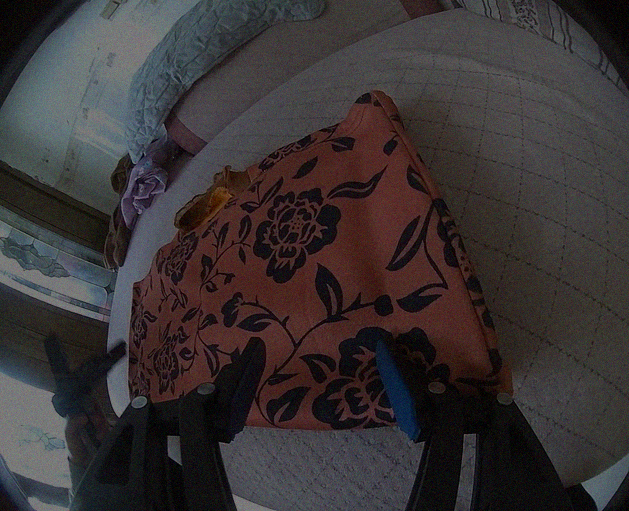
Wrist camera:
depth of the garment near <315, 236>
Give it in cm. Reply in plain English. I'd estimate 15.1 cm.
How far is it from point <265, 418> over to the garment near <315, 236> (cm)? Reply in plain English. Roughly 11.8 cm in a straight line.
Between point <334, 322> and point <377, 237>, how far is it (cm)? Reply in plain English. Straight line: 5.0 cm.
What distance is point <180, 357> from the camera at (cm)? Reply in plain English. I'd say 20.4 cm.
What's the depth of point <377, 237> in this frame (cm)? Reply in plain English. Point <377, 237> sits about 12.6 cm away.
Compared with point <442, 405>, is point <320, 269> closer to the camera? No
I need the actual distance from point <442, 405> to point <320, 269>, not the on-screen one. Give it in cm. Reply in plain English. The distance is about 9.7 cm.
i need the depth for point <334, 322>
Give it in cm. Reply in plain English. Point <334, 322> sits about 12.4 cm away.
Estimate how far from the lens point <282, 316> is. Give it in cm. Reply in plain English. Roughly 14.4 cm.
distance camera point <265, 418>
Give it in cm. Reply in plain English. Around 12.6 cm.
